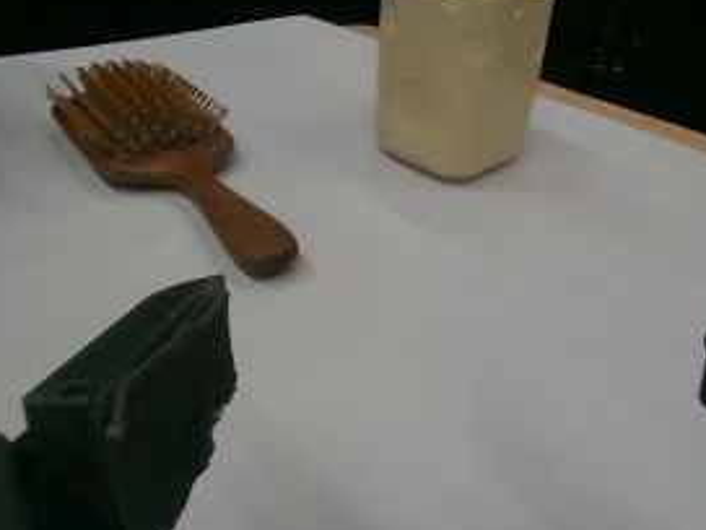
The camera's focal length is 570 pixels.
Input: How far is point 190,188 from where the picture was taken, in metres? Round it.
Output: 0.32
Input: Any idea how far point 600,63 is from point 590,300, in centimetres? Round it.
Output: 177
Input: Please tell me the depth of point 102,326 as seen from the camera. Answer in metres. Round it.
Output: 0.24
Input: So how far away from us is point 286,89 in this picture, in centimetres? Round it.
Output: 48
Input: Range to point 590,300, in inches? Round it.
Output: 10
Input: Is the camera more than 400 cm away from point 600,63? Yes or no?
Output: no
